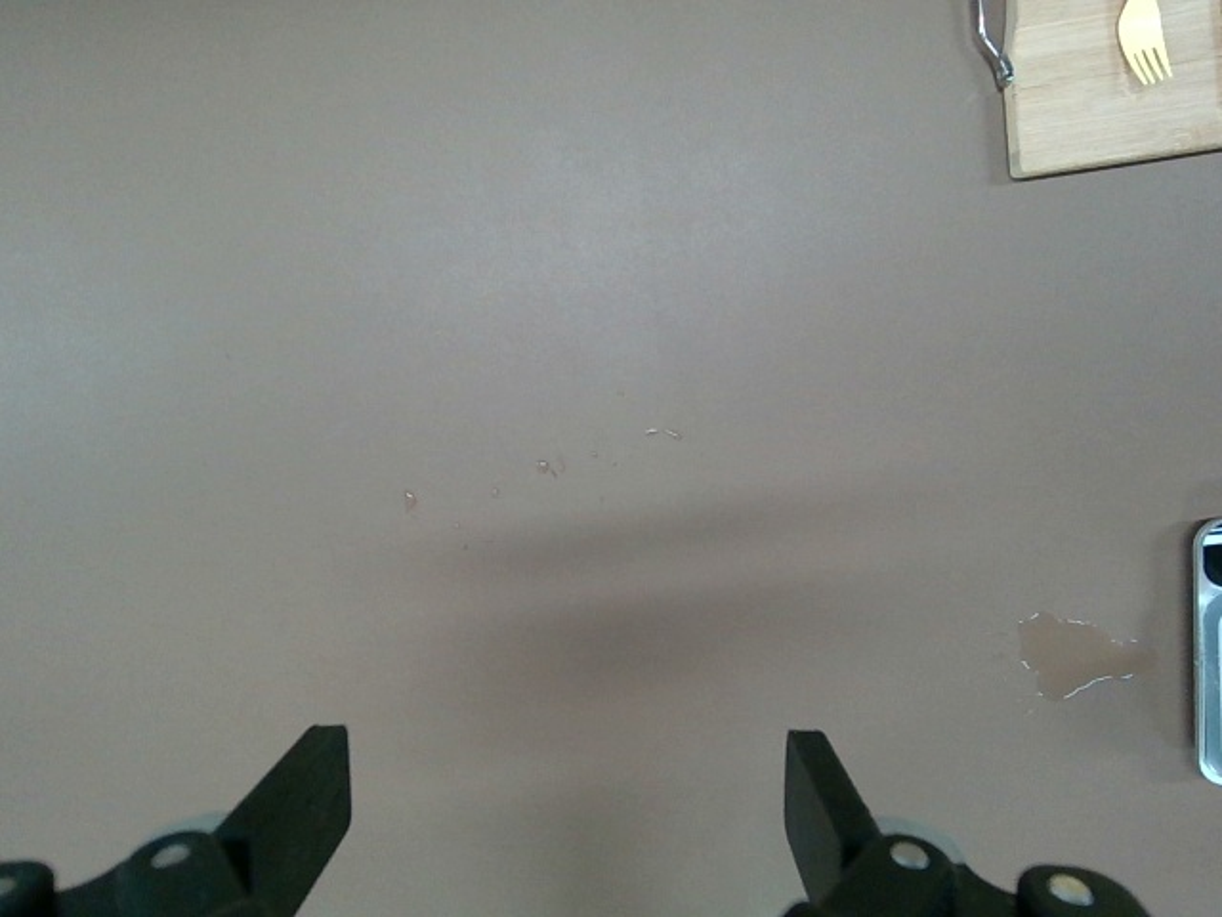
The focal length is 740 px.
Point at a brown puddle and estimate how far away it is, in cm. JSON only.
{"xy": [1072, 654], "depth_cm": 55.2}
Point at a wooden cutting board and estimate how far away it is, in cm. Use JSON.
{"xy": [1079, 113], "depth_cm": 49.2}
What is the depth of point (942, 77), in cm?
49.6
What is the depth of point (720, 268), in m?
0.52
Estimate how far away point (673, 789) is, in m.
0.58
